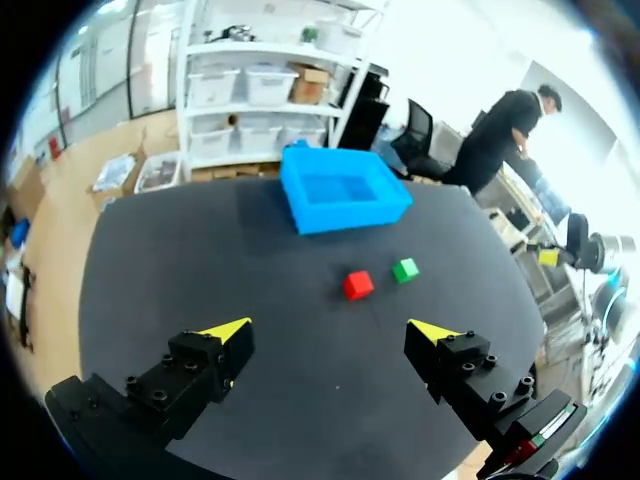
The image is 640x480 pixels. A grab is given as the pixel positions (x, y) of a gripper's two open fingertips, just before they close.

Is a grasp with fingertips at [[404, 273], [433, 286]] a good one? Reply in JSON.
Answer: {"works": false, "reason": "finger_hits_object"}

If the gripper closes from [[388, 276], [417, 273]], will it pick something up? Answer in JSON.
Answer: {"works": true}

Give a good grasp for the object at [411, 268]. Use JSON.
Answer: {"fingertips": [[399, 259], [407, 288]]}

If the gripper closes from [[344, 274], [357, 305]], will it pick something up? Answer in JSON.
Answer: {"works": true}

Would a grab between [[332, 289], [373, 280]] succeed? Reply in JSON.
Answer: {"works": true}

